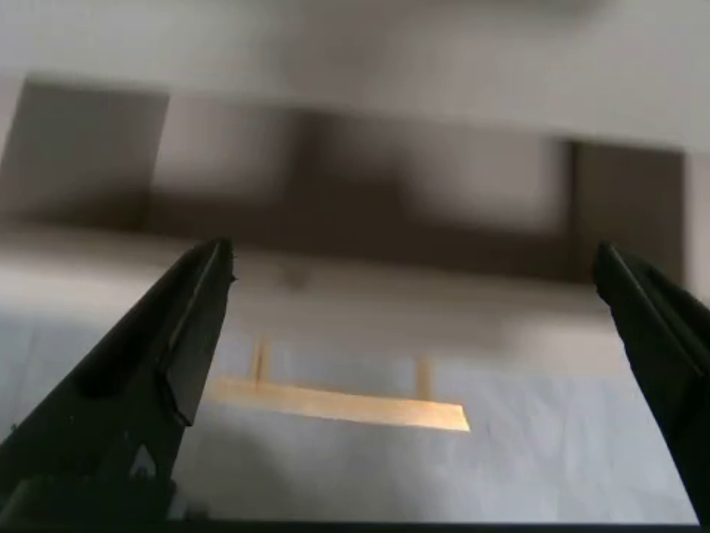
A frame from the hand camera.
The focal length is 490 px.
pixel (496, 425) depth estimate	622 millimeters
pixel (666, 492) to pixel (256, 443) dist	537 millimeters
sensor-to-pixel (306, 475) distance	621 millimeters
